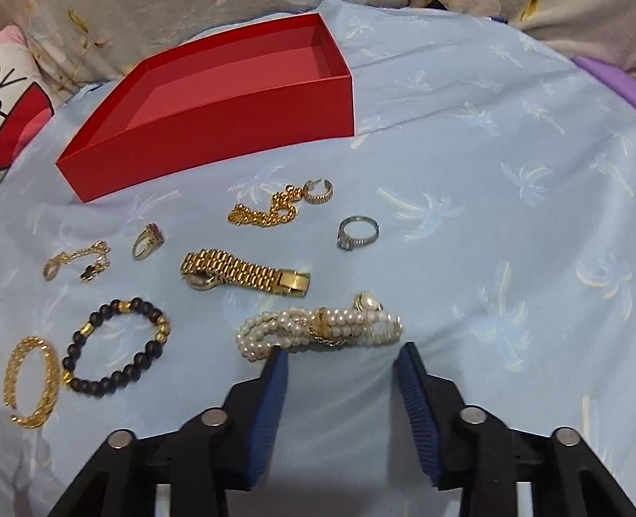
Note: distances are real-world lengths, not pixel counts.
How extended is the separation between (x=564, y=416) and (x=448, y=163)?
0.164m

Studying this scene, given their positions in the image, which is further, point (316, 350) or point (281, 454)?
point (316, 350)

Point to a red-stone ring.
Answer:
[148, 242]

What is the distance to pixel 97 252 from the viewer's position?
0.622 feet

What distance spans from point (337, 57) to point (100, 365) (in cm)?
26.7

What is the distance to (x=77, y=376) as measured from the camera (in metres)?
0.133

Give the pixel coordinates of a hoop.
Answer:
(324, 197)

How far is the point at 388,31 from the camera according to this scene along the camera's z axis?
350 mm

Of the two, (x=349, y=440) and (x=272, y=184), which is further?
(x=272, y=184)

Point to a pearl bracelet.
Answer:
(321, 329)

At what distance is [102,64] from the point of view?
1.503ft

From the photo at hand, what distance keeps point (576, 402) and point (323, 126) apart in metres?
0.219

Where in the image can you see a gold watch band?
(247, 276)

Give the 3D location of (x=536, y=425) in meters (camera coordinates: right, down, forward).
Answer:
(0.084, 0.065, 0.094)

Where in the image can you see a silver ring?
[358, 234]

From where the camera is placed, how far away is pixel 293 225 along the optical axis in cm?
17.7

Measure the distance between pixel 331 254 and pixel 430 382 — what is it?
0.086m

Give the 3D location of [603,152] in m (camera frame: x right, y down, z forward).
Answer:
(0.248, -0.099, 0.195)

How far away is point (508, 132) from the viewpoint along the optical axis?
21.7 cm

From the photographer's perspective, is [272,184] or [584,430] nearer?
[584,430]

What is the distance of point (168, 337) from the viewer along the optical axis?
143 millimetres

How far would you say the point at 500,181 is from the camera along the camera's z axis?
18.2 centimetres

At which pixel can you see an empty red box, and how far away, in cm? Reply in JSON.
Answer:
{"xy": [216, 141], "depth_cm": 21.3}
